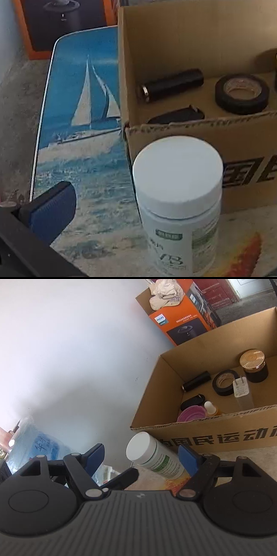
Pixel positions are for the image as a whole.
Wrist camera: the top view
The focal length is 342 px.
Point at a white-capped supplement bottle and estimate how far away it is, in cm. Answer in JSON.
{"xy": [177, 206], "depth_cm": 17.7}
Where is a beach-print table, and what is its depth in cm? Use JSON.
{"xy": [83, 114], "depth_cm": 40.7}
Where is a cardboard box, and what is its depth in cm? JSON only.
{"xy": [266, 160], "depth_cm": 24.8}
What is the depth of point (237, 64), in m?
0.45
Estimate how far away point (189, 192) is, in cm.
18.0
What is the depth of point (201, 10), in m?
0.40
